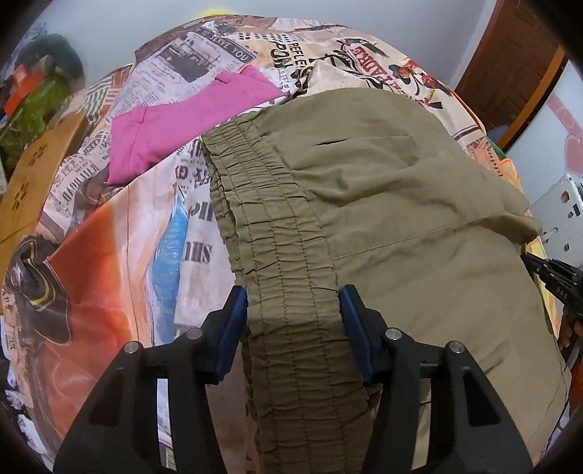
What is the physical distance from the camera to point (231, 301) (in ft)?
0.332

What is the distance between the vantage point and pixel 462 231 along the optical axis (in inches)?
5.40

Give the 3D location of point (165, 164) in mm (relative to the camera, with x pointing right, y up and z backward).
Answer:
(-128, 71, -191)

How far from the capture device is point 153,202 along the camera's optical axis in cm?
18.7

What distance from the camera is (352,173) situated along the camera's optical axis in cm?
15.1

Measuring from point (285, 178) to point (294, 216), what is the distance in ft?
0.112

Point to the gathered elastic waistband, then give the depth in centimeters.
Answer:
(277, 255), 12.5 centimeters

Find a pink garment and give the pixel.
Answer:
[190, 120]

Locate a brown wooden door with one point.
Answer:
[510,62]

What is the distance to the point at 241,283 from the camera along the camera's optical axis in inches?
4.82

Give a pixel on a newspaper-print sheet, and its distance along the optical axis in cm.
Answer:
(146, 226), 17.9 cm

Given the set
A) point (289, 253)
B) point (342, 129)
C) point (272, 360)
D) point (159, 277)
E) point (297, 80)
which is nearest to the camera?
point (272, 360)

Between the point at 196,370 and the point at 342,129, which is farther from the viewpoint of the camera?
the point at 342,129

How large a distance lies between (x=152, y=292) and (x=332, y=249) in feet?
0.486

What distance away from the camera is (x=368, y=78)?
264mm

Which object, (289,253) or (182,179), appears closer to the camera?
(289,253)

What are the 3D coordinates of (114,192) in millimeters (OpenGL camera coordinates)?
(-199, 47, -189)

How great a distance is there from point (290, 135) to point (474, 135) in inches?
14.80

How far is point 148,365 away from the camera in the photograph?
0.061 metres

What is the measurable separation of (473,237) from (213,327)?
187 millimetres

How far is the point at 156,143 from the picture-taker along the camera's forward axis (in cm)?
21.9
